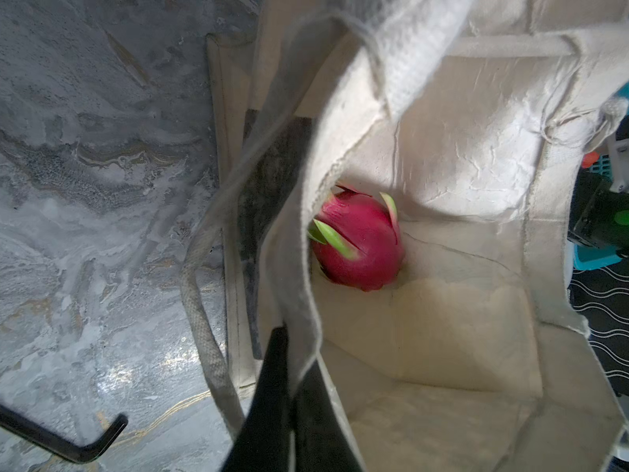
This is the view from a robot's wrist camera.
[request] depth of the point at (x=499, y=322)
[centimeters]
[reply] around 24.5 centimeters
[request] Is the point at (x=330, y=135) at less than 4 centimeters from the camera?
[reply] no
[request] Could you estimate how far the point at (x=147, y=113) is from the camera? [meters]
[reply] around 0.237 meters
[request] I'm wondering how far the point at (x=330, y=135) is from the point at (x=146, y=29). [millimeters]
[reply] around 298 millimeters
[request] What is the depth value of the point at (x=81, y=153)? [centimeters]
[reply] around 21.4 centimeters
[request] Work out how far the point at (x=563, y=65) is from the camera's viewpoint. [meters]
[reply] around 0.156 meters
